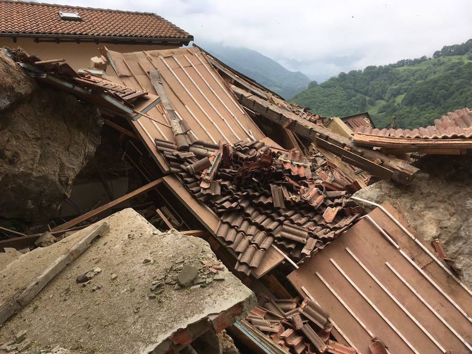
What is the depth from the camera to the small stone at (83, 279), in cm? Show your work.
Edge pixels: (76, 282), (89, 277)
Actual size across the line of sight ≈ 15.6 cm
Apparent size = √((89 - 76)² + (282 - 277)²) = 14 px
Focal length ≈ 330 px
Distance = focal length × actual size / apparent size = 330 × 15.6 / 14 = 367.7 cm
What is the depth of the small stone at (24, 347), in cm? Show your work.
Edge pixels: (16, 349), (31, 349)
Actual size across the line of sight ≈ 13.7 cm
Apparent size = 31 - 16 = 15 px
Distance = focal length × actual size / apparent size = 330 × 13.7 / 15 = 301.4 cm
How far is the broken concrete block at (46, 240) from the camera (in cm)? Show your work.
Edge pixels: (35, 245), (53, 235)
Actual size across the line of sight ≈ 34.6 cm
Apparent size = √((53 - 35)² + (245 - 235)²) = 21 px
Distance = focal length × actual size / apparent size = 330 × 34.6 / 21 = 543.7 cm
